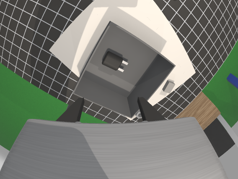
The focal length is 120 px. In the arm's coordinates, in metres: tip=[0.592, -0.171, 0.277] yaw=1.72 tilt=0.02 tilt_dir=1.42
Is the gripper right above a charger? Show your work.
Charger: at (113, 61)
Spot straight below the gripper: (108, 47)
Offset right in the picture ≈ 0.011 m
Offset up in the picture ≈ -0.032 m
Picture right, in the arm's axes = (cos(yaw), sin(yaw)) = (cos(1.72), sin(1.72)) = (-0.149, 0.989)
Picture up, in the arm's axes = (-sin(yaw), cos(yaw)) = (-0.989, -0.149)
Move = offset right * picture right + offset up * picture up = 0.011 * (-0.149, 0.989) + (-0.032) * (-0.989, -0.149) = (0.030, 0.016) m
New position = tip + move = (0.592, -0.171) + (0.030, 0.016) = (0.622, -0.155) m
Distance to move = sqrt(0.030^2 + 0.016^2) = 0.034 m
Lined up (within 0.02 m)? 0.034 >= 0.02, so no
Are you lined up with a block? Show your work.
Block: at (168, 86)
Spot straight below the gripper: (108, 47)
Offset right in the picture ≈ 0.182 m
Offset up in the picture ≈ -0.115 m
Picture right, in the arm's axes = (cos(yaw), sin(yaw)) = (cos(1.72), sin(1.72)) = (-0.149, 0.989)
Picture up, in the arm's axes = (-sin(yaw), cos(yaw)) = (-0.989, -0.149)
Move = offset right * picture right + offset up * picture up = 0.182 * (-0.149, 0.989) + (-0.115) * (-0.989, -0.149) = (0.087, 0.197) m
New position = tip + move = (0.592, -0.171) + (0.087, 0.197) = (0.679, 0.026) m
Distance to move = sqrt(0.087^2 + 0.197^2) = 0.215 m
Lined up (within 0.02 m)? 0.215 >= 0.02, so no
